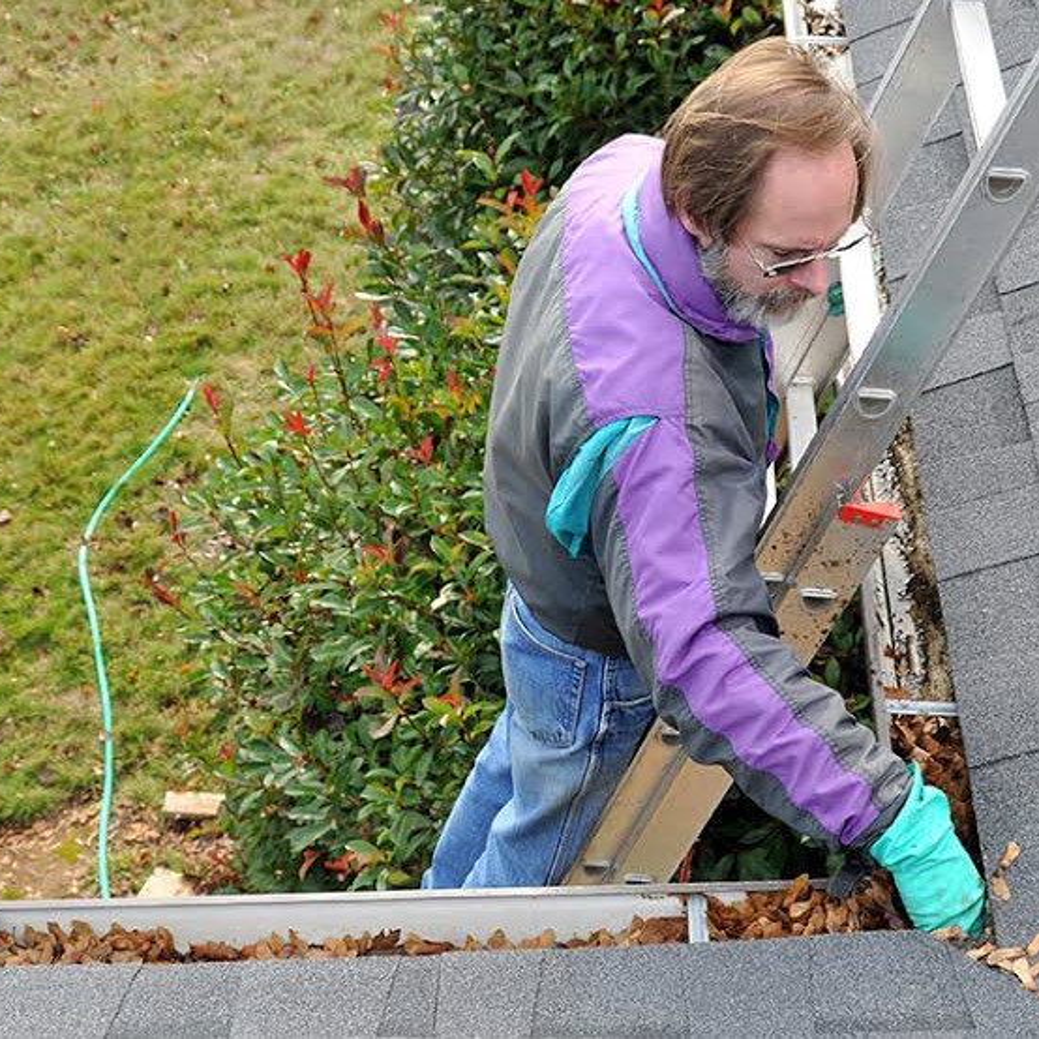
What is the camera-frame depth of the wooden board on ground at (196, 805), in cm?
554.7
